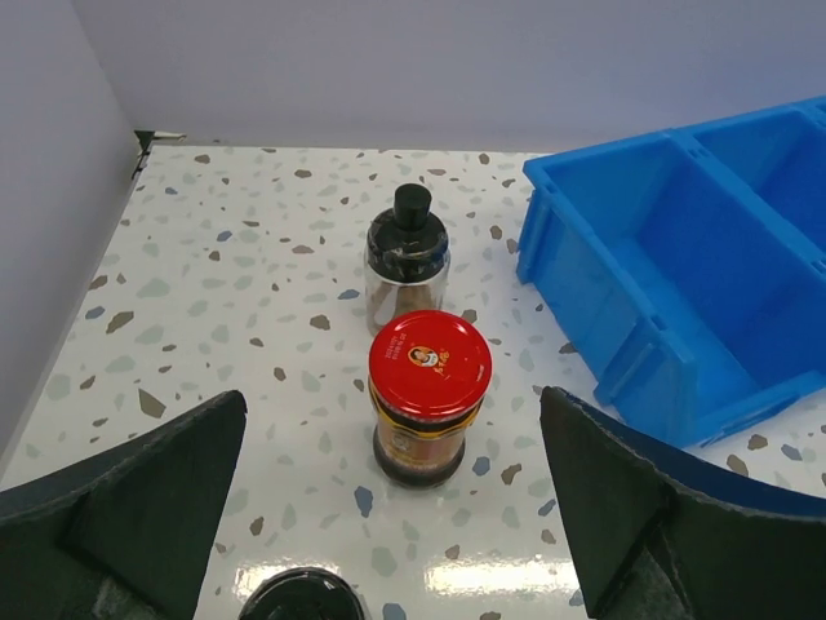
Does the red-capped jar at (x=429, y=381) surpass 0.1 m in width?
no
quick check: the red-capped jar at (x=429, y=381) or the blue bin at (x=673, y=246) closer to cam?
red-capped jar
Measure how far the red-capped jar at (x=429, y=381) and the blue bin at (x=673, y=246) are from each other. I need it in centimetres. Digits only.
32.6
